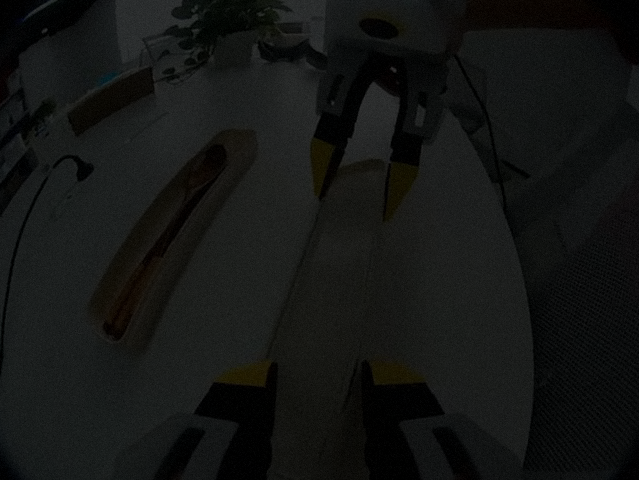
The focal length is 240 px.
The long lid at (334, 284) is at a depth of 15 centimetres.
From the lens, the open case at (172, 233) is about 16 centimetres away.
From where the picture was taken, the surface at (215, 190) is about 19 centimetres away.
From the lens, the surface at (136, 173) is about 23 centimetres away.
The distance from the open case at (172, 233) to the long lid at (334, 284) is 13 centimetres.
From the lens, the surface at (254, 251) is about 17 centimetres away.
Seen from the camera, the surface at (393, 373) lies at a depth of 9 centimetres.
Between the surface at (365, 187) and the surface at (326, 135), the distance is 6 centimetres.
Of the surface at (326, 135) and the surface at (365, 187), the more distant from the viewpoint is the surface at (365, 187).
